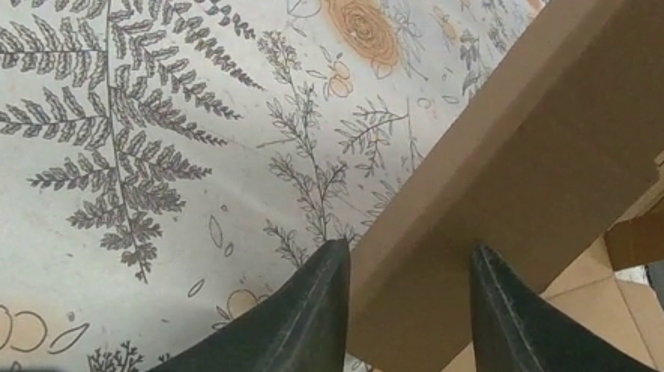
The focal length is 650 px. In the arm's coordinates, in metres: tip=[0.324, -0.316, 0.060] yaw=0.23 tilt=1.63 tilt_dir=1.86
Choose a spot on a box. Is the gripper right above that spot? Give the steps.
Box: pixel (628, 71)
Going straight down, the gripper lands at: (412, 253)
Gap right in the image ≈ 0.002 m
Gap up in the image ≈ 0.013 m
Image right, in the arm's axes = (cos(yaw), sin(yaw)) = (cos(0.23), sin(0.23)) = (0.974, 0.228)
Image up, in the arm's axes = (-sin(yaw), cos(yaw)) = (-0.228, 0.974)
Move = gap right × image right + gap up × image up = 0.002 × (0.974, 0.228) + 0.013 × (-0.228, 0.974) = (-0.001, 0.013) m
Target = tip + move = (0.324, -0.316) + (-0.001, 0.013) = (0.323, -0.303) m
Distance to move = √((-0.001)² + 0.013²) = 0.013 m
Lined up (within 0.02 m)? 0.013 < 0.02, so yes
